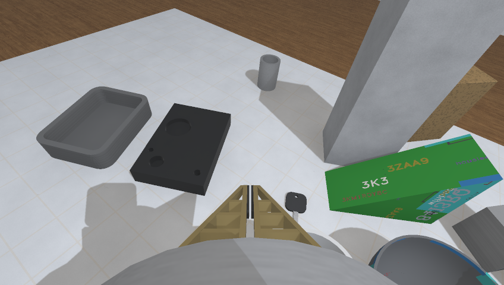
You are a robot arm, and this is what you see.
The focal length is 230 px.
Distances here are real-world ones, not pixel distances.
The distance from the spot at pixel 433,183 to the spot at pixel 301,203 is 14.2 cm.
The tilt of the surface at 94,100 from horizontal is 90 deg.
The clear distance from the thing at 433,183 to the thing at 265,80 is 19.5 cm.
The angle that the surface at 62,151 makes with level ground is 89 deg.
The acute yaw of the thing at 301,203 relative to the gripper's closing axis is 80 deg.
